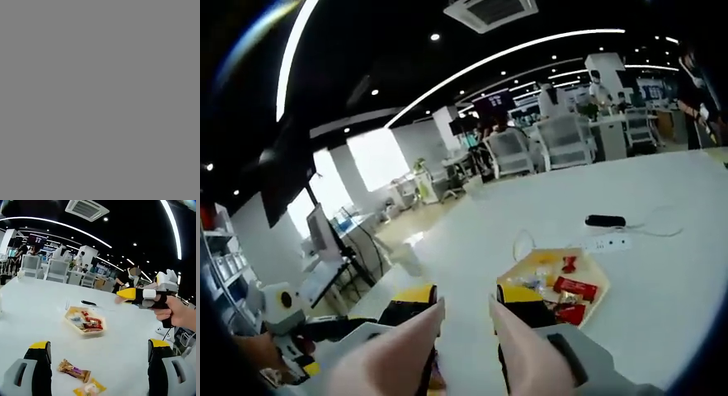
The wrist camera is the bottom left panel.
What distance separates the tabletop at (27,322) from the container at (68,312)? 20.4 centimeters
Depth estimate for the brown wrapped packet at (74,371), please. 15.0 centimeters
need distance the brown wrapped packet at (74,371) to the spot at pixel (73,268) 327.7 centimeters
Measure how far the spot at pixel (145,273) and the spot at pixel (28,292) are from each other. 626.1 centimeters
farther from camera: the container at (68,312) or the tabletop at (27,322)? the container
If I'm looking through this camera, how far away is the spot at pixel (89,283)? 326.1 centimeters
Based on this photo, what's the distance between the spot at pixel (131,298) and the spot at pixel (89,283)? 313.9 centimeters
distance from the spot at pixel (87,230) to the spot at pixel (124,357)? 425.5 centimeters
